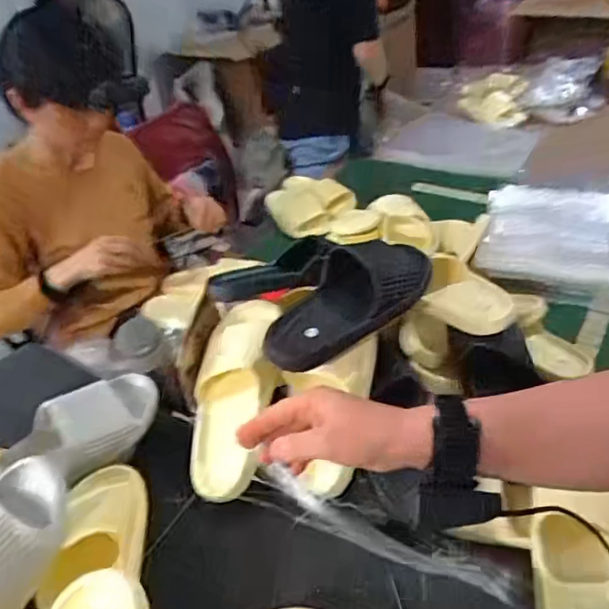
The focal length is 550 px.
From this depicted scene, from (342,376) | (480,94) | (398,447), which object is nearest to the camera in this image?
(398,447)

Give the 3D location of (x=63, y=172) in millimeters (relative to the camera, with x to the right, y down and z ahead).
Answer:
(-482, -267, 1137)

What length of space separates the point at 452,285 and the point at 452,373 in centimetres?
13.3

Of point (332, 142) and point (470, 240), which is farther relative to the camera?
point (332, 142)

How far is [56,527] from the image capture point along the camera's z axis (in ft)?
1.84

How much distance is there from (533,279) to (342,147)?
72.3cm

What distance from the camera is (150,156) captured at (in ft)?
5.98

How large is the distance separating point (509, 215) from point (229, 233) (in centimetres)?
78.6

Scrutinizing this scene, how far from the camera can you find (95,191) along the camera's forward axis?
1199mm

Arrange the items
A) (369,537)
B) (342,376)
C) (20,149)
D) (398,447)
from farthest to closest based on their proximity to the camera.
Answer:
(20,149) → (342,376) → (369,537) → (398,447)

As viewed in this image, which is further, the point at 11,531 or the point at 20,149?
the point at 20,149

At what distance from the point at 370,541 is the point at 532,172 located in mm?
1472

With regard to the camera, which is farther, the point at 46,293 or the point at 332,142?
the point at 332,142

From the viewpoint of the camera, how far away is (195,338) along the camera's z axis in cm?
75.2

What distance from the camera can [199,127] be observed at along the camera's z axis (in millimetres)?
1846

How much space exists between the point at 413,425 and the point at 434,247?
0.71 meters

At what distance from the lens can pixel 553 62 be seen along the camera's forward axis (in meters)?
1.70

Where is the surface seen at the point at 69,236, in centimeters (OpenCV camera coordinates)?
(-49.7, -14.6, 120.1)

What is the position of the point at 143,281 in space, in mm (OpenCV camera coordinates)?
(-355, -50, 1242)

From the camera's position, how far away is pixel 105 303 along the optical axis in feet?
3.95

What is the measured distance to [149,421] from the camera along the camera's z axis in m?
0.74

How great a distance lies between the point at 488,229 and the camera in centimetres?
112.7

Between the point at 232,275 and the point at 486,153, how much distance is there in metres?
1.15
